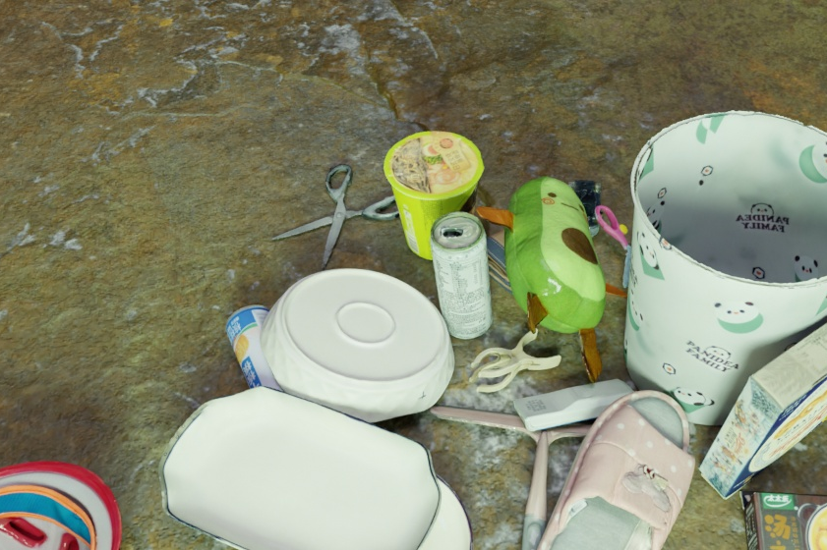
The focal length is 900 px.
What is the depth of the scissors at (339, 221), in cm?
112.2
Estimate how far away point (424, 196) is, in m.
1.003
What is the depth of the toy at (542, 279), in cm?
96.2
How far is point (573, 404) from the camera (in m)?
0.927
